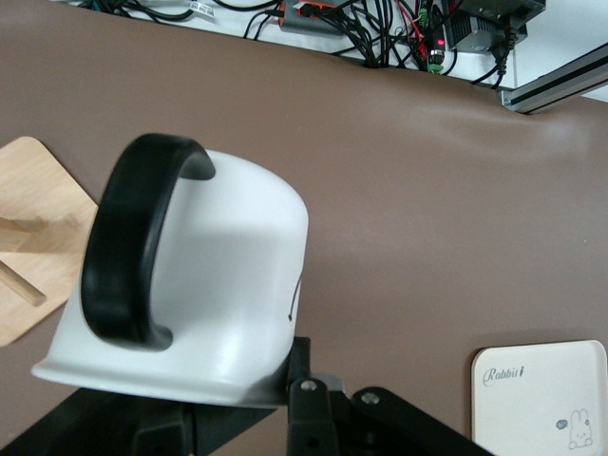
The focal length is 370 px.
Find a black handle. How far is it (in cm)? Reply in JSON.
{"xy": [127, 225], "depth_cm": 8.0}
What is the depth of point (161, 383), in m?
0.10
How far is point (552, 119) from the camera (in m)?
0.67
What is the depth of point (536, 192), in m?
0.65
